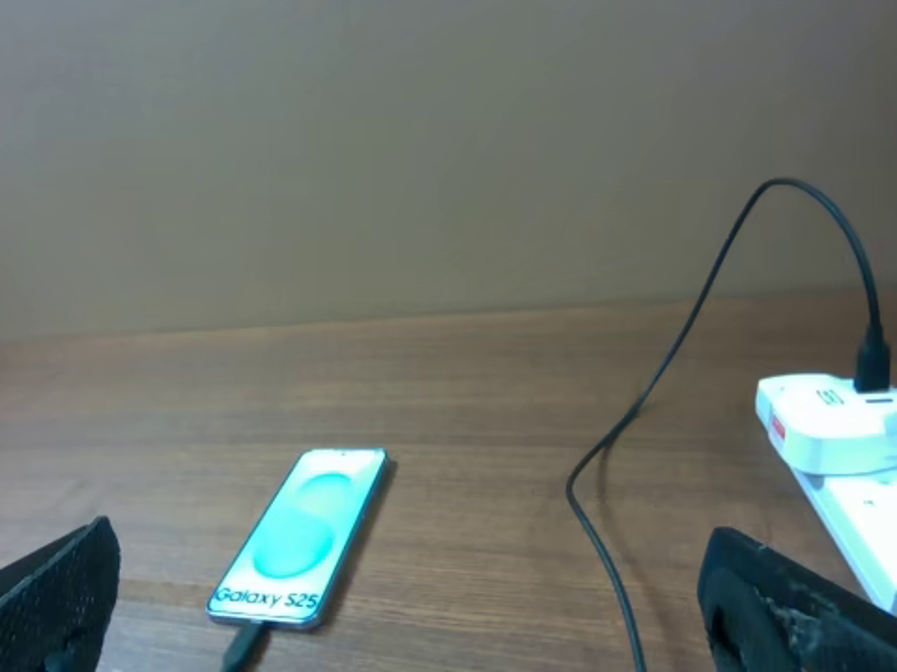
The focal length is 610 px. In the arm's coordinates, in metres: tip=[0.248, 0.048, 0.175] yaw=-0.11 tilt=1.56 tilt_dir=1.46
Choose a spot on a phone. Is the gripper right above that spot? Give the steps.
Phone: at (275, 587)
Where the gripper would land: below the picture
Offset right in the picture ≈ -0.106 m
Offset up in the picture ≈ 0.172 m
Picture right, in the arm's axes = (cos(yaw), sin(yaw)) = (cos(-0.11), sin(-0.11)) = (0.994, -0.110)
Picture up, in the arm's axes = (-sin(yaw), cos(yaw)) = (0.110, 0.994)
Move = offset right · picture right + offset up · picture up = -0.106 · (0.994, -0.110) + 0.172 · (0.110, 0.994) = (-0.086, 0.183) m
Target = tip + move = (0.248, 0.048) + (-0.086, 0.183) = (0.162, 0.231) m
Length of the move = √((-0.086)² + 0.183²) = 0.202 m
Lined up (within 0.02 m)? 0.202 ≥ 0.02, so no
